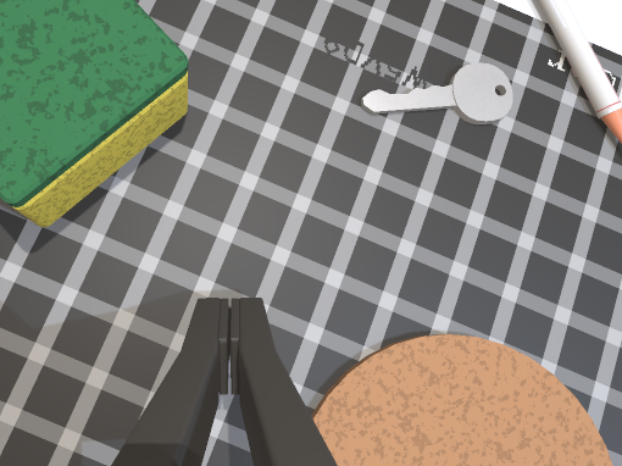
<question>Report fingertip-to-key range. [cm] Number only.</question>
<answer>10.9</answer>
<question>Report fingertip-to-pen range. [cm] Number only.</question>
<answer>15.6</answer>
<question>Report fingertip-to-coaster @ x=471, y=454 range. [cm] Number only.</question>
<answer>8.2</answer>
